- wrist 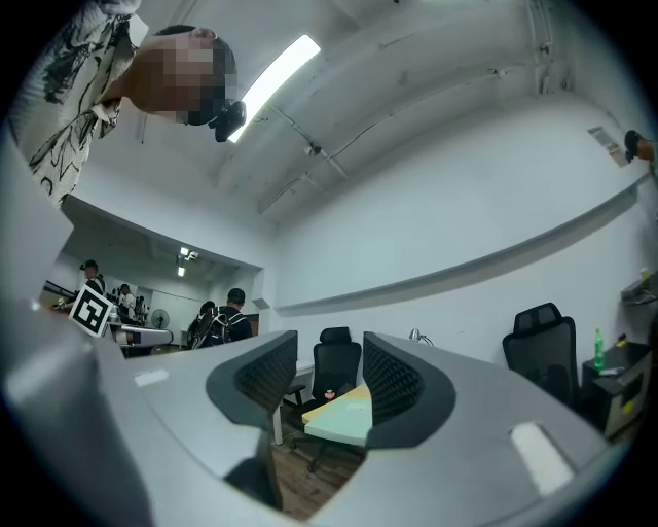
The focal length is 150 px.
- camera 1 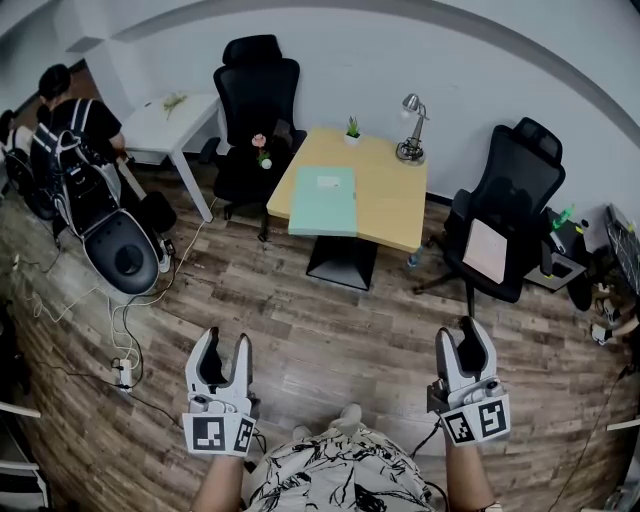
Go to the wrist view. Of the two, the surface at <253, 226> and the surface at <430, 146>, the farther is the surface at <253, 226>.
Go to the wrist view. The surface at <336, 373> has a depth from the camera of 4.2 feet.
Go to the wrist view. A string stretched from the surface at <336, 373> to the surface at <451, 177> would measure 6.9 feet.
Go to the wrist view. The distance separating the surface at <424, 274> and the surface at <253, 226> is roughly 8.5 feet.
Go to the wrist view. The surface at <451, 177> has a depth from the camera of 3.6 feet.
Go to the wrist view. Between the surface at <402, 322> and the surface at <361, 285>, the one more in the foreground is the surface at <402, 322>.
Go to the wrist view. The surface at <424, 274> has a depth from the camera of 3.6 feet.
